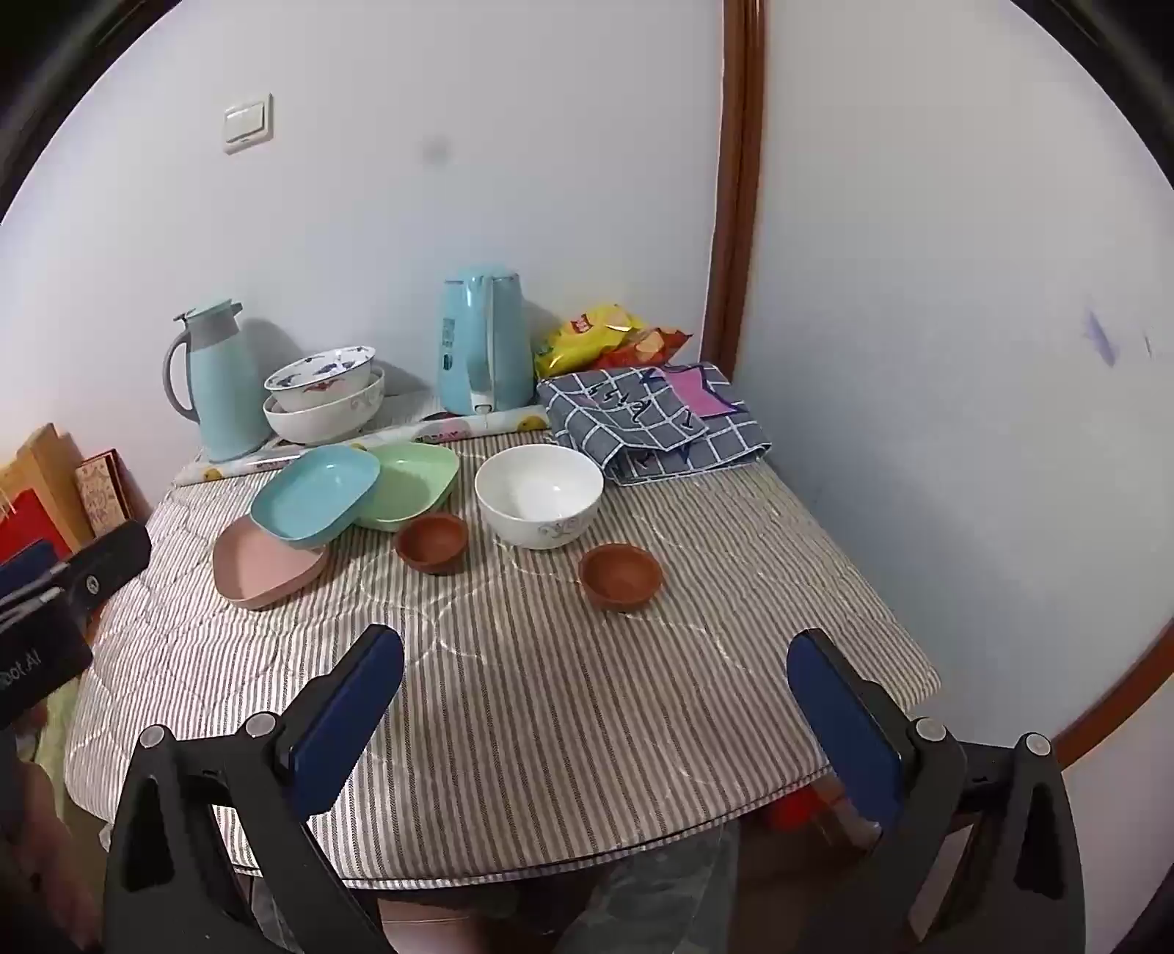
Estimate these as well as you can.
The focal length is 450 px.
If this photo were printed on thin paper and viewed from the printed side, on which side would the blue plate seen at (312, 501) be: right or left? Left
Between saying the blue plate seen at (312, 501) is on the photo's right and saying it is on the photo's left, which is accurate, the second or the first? The second
